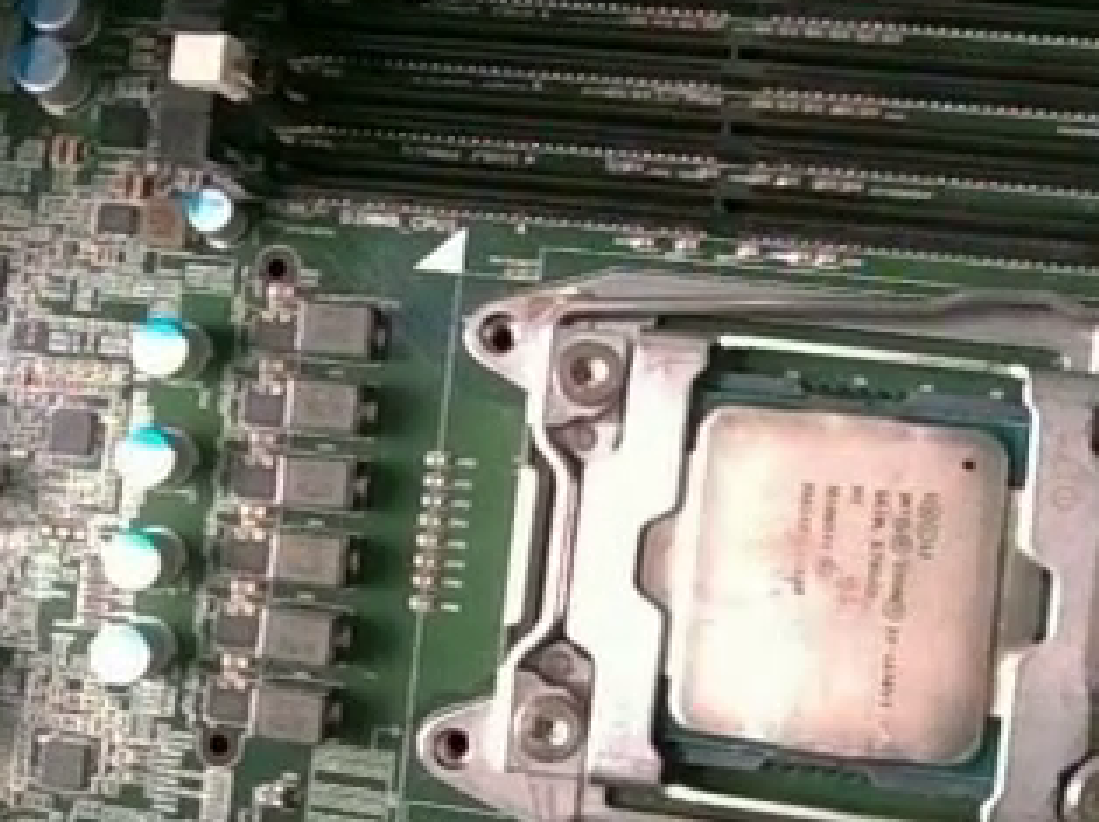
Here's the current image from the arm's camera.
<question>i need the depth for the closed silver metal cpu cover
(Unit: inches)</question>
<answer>7.1 in</answer>
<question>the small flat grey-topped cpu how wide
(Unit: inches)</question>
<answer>1.6 in</answer>
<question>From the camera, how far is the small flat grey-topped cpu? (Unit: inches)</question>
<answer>6.8 in</answer>
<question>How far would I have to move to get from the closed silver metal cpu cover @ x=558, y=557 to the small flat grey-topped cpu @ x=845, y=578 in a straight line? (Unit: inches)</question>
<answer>1.4 in</answer>
